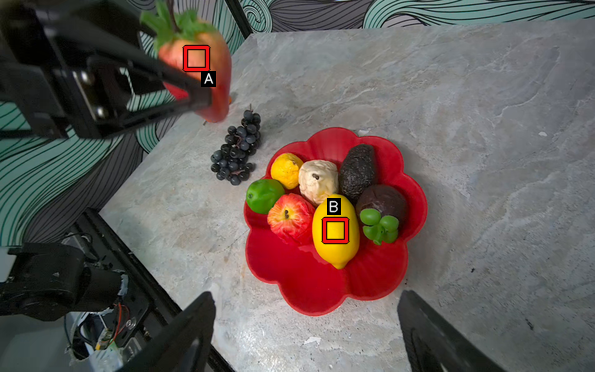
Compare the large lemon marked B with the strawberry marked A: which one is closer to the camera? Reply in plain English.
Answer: Between the large lemon marked B and the strawberry marked A, the one more in the foreground is the strawberry.
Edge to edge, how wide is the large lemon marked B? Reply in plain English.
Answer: Measured across, the large lemon marked B comes to 6.0 cm.
